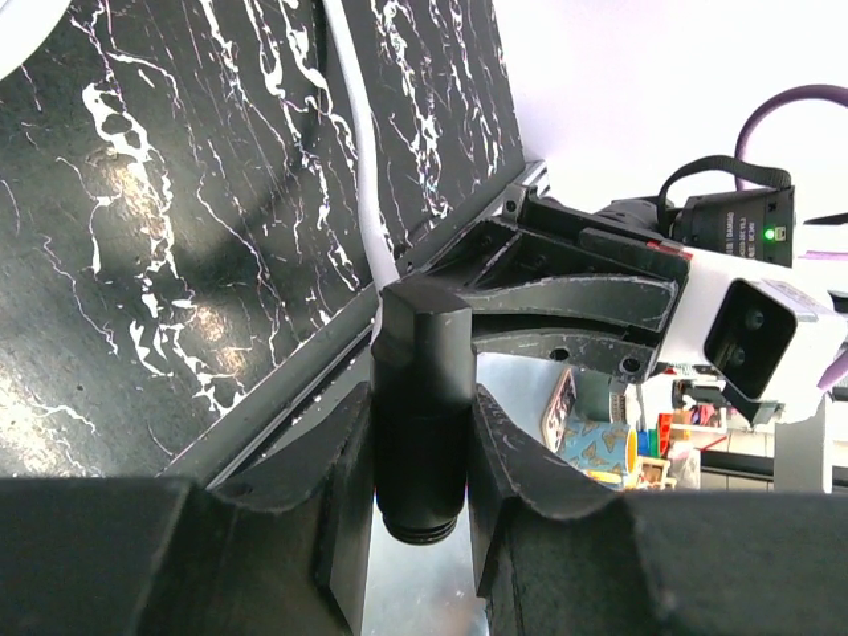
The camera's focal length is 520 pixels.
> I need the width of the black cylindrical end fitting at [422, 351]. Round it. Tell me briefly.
The black cylindrical end fitting at [422, 351]: about 1 inch.
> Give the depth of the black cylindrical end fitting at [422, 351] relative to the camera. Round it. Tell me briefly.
Estimated at 4 inches.
